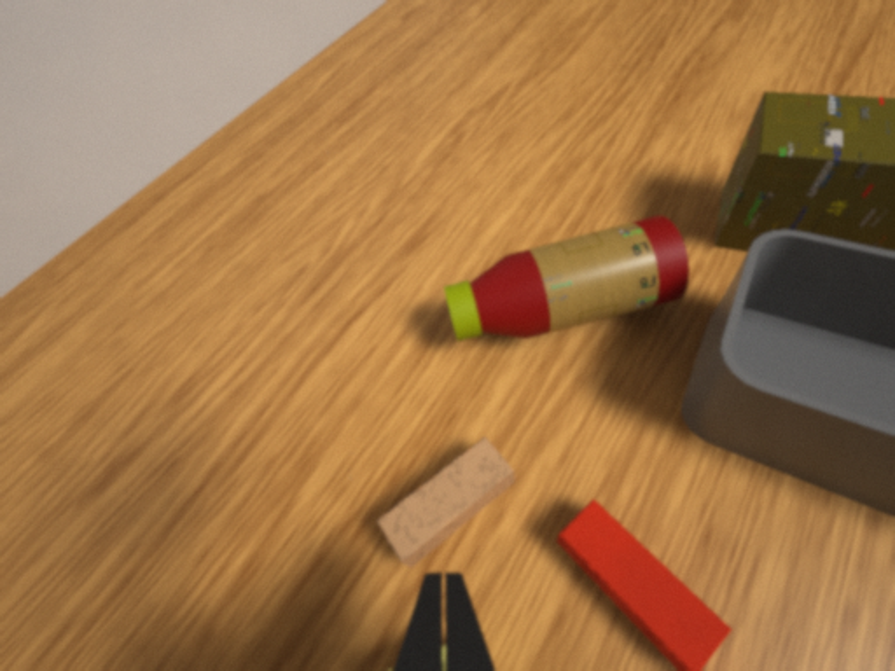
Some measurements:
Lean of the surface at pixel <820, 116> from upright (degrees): 90°
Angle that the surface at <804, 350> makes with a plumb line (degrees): 90°
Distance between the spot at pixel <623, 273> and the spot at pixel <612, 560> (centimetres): 12 centimetres
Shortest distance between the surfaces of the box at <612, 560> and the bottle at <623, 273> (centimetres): 8 centimetres
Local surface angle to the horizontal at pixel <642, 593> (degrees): 0°
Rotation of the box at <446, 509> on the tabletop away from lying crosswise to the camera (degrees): 36°
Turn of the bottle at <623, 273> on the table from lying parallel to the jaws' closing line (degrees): 10°
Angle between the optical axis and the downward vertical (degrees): 34°
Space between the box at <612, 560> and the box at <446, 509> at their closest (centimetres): 3 centimetres
